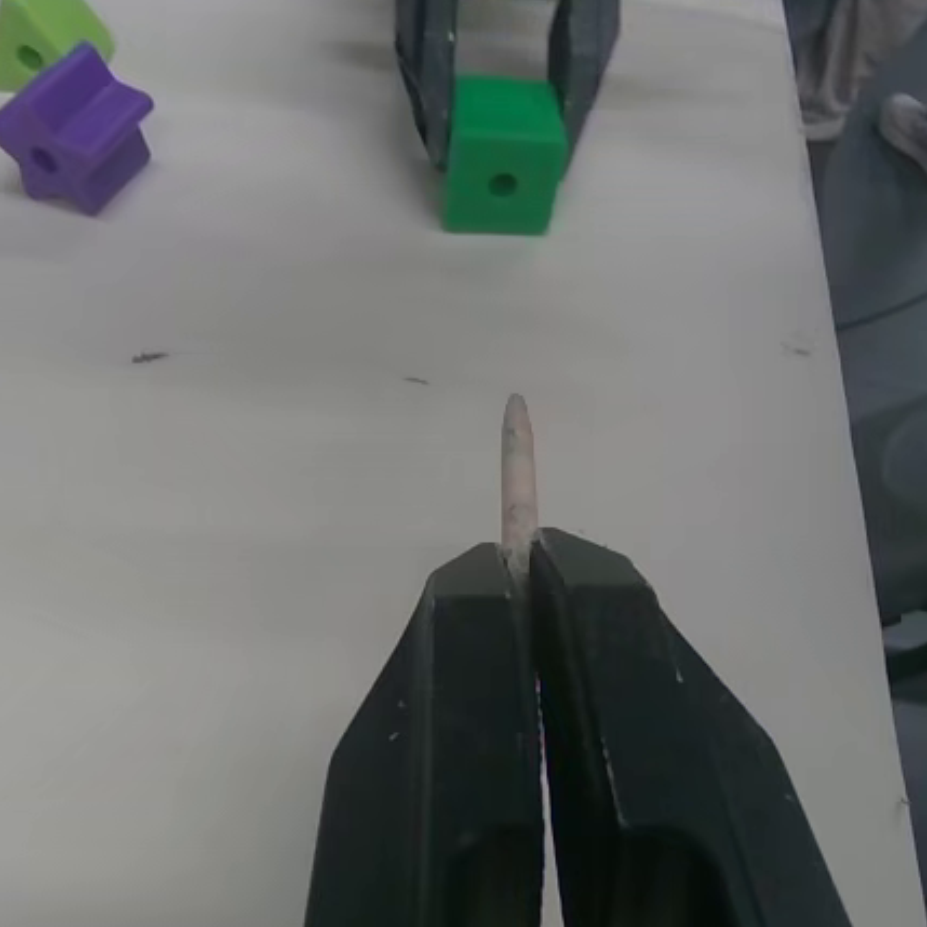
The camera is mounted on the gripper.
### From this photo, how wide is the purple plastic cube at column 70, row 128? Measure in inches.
approximately 1.5 inches

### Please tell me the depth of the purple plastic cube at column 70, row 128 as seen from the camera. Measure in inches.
approximately 8.2 inches

